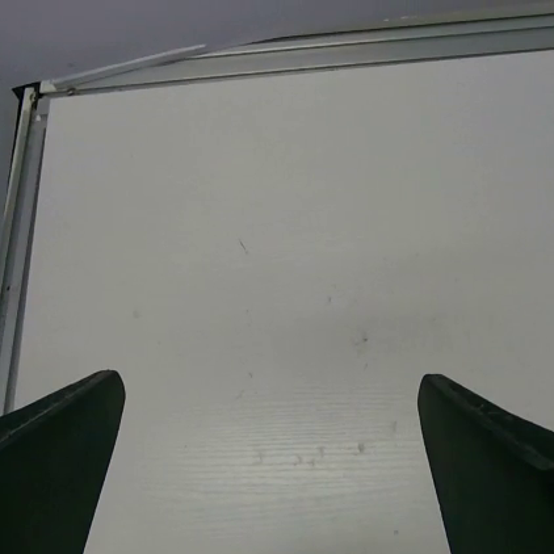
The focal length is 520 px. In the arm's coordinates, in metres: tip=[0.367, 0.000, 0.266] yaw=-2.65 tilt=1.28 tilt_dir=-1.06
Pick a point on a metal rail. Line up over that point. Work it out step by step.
Metal rail: pixel (19, 250)
Spot straight below the gripper: (300, 477)
Gap right in the picture ≈ -0.262 m
Gap up in the picture ≈ 0.203 m
Picture right, in the arm's axes = (cos(yaw), sin(yaw)) = (cos(-2.65), sin(-2.65)) = (-0.882, -0.472)
Picture up, in the arm's axes = (-sin(yaw), cos(yaw)) = (0.472, -0.882)
Move = gap right × picture right + gap up × picture up = -0.262 × (-0.882, -0.472) + 0.203 × (0.472, -0.882) = (0.327, -0.055) m
Target = tip + move = (0.367, 0.000) + (0.327, -0.055) = (0.694, -0.055) m
Length of the move = √(0.327² + (-0.055)²) = 0.332 m
Lined up to begin with (within 0.02 m)? 0.332 ≥ 0.02, so no
